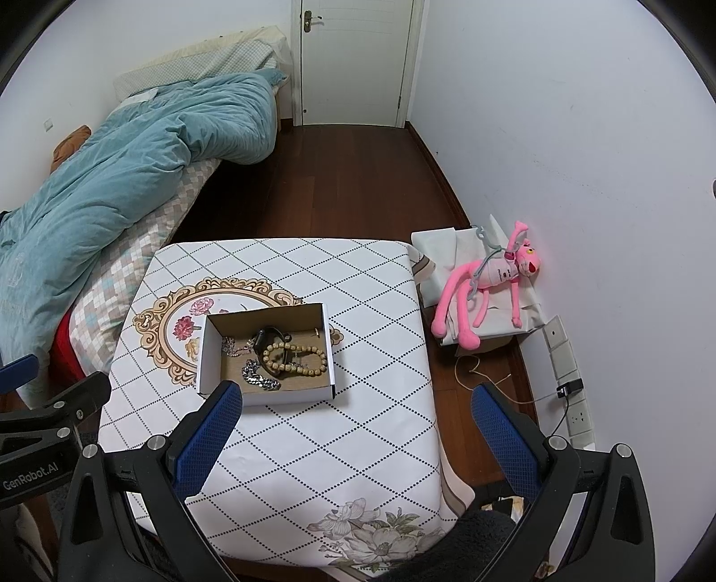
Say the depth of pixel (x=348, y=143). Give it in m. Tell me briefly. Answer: In this image, the depth of pixel (x=348, y=143) is roughly 1.727 meters.
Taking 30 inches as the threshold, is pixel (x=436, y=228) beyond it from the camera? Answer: Yes
